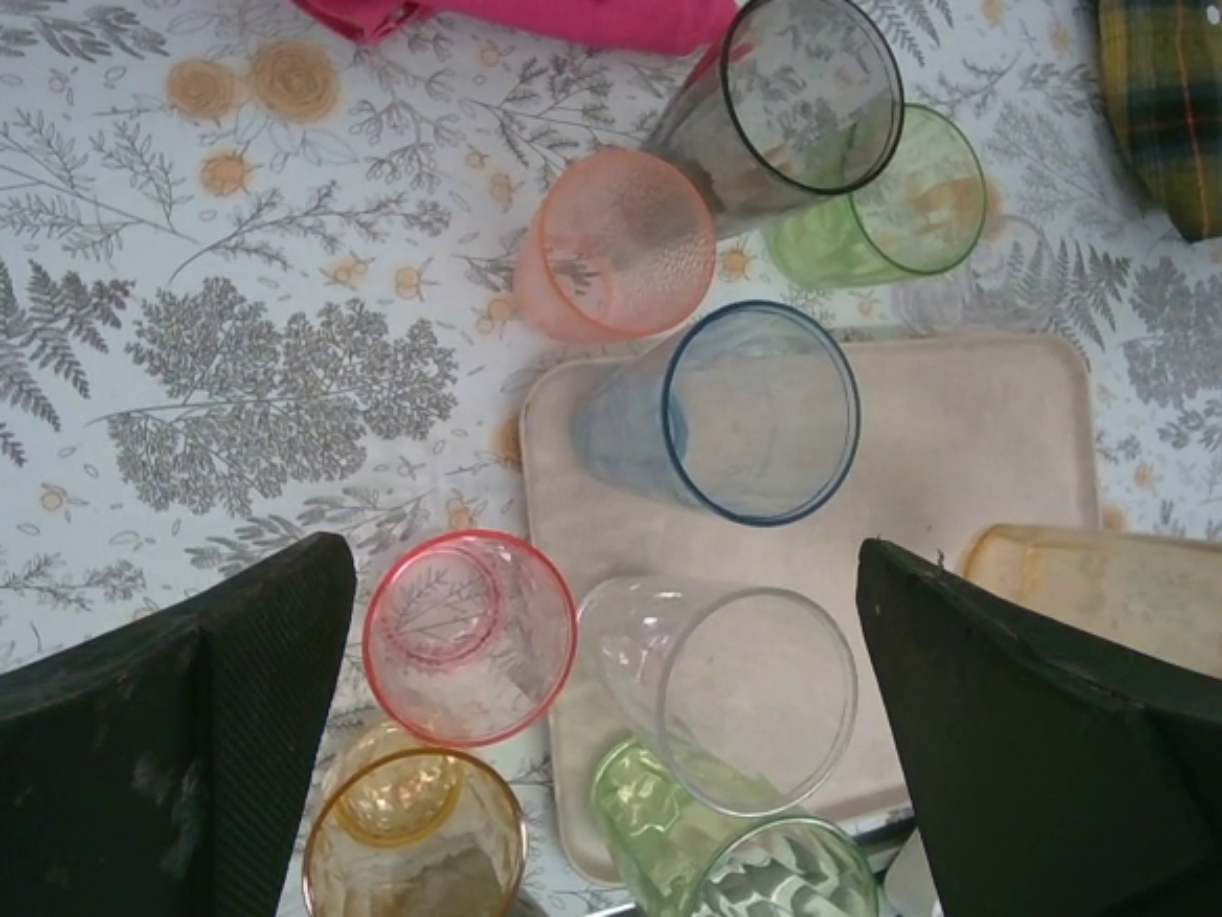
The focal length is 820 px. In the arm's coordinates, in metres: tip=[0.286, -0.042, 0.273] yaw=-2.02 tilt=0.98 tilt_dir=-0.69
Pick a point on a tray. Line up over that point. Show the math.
Tray: at (976, 426)
Where the gripper would land: (454, 527)
Offset right in the picture ~ 0.336 m
Offset up in the picture ~ 0.058 m
Picture right, in the arm's axes = (cos(yaw), sin(yaw)) = (cos(-2.02), sin(-2.02)) = (-0.434, -0.901)
Picture up, in the arm's axes = (-sin(yaw), cos(yaw)) = (0.901, -0.434)
Move = offset right * picture right + offset up * picture up = 0.336 * (-0.434, -0.901) + 0.058 * (0.901, -0.434) = (-0.094, -0.328) m
New position = tip + move = (0.286, -0.042) + (-0.094, -0.328) = (0.192, -0.370) m
Length of the move = sqrt((-0.094)**2 + (-0.328)**2) = 0.341 m
Already lined up (within 0.02 m)? 0.341 >= 0.02, so no
